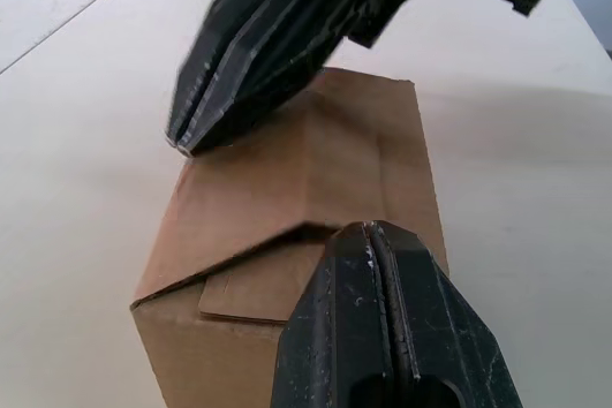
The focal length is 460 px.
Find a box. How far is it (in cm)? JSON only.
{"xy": [337, 160], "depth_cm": 11.9}
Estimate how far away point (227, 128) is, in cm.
11.8
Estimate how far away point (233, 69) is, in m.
0.113
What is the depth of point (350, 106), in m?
0.137
